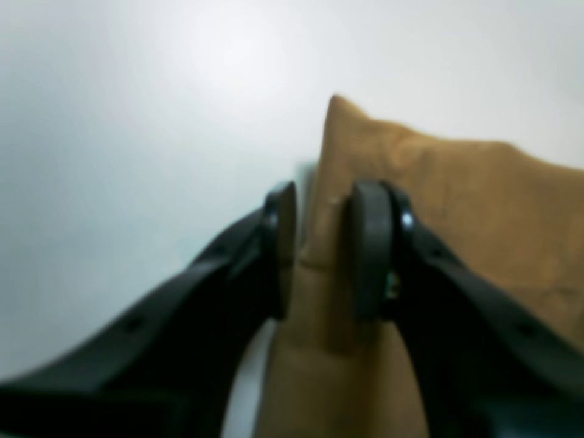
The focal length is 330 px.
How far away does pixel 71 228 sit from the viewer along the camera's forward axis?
0.436 feet

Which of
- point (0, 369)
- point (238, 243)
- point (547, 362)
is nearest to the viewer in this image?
point (547, 362)

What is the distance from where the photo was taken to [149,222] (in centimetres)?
13.7

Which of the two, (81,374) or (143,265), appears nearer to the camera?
(81,374)

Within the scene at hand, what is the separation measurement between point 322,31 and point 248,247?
121mm

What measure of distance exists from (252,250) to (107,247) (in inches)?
2.82

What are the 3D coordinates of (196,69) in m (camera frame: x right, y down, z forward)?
(-0.039, -0.063, 0.145)

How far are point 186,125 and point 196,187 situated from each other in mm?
26

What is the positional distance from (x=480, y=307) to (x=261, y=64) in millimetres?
135

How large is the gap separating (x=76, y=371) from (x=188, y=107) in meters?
0.114

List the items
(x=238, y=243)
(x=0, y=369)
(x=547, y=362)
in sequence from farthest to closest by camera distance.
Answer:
(x=0, y=369) → (x=238, y=243) → (x=547, y=362)

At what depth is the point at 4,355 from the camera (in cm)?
12.6

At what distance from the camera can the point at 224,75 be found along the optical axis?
14.7 cm

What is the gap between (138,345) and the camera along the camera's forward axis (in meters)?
0.058

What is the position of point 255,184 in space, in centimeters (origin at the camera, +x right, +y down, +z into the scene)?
(-1.5, -1.5, 14.7)

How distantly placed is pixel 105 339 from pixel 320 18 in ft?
0.520

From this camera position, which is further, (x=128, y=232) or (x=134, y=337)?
(x=128, y=232)

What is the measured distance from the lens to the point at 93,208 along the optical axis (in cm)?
13.4

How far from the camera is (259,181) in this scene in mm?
148

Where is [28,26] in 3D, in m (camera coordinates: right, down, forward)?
(-0.097, -0.071, 0.133)

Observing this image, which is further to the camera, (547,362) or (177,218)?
(177,218)

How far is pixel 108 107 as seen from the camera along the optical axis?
0.450ft

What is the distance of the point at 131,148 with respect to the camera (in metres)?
0.138
